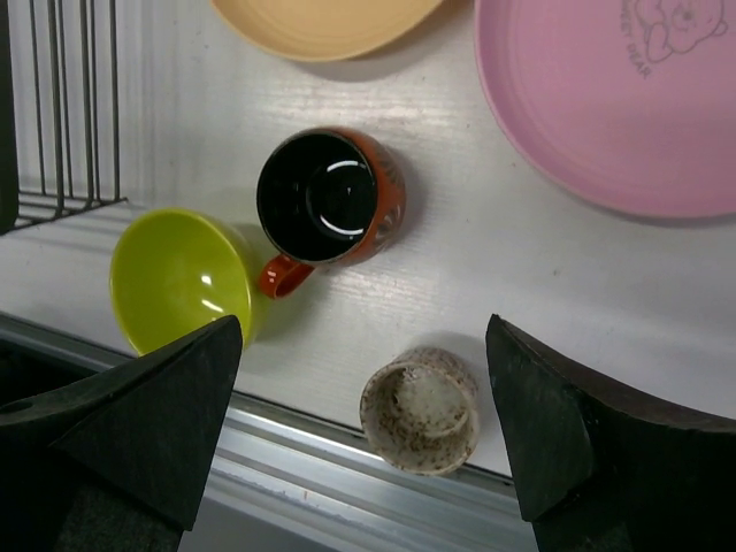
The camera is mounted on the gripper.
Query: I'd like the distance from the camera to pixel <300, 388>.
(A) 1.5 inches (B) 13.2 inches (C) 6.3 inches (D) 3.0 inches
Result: B
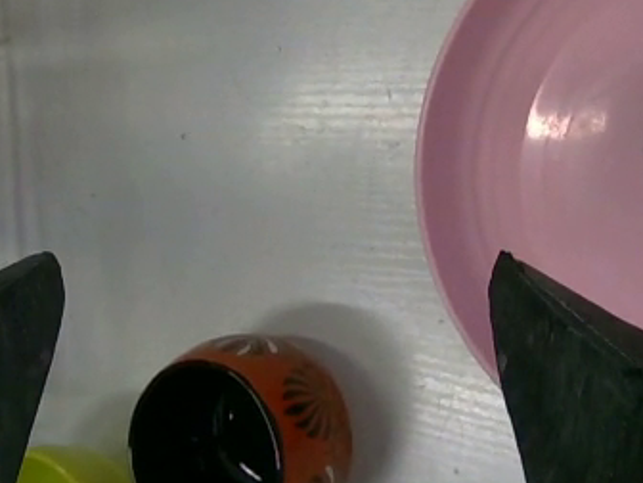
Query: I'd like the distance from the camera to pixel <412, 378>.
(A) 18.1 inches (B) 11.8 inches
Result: B
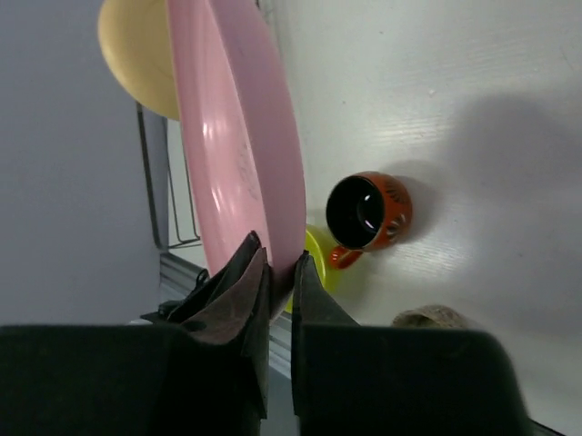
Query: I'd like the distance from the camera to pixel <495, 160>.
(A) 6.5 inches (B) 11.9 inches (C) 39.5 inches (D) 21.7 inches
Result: B
